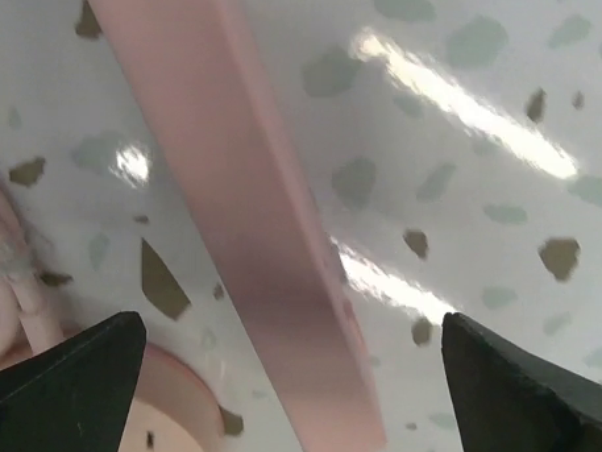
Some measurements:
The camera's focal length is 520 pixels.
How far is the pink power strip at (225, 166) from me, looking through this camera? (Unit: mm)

126mm

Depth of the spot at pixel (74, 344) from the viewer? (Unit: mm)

115mm

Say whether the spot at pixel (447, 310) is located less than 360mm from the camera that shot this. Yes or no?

yes

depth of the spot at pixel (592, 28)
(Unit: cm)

15.8cm

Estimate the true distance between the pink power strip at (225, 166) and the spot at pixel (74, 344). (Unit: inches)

2.1in

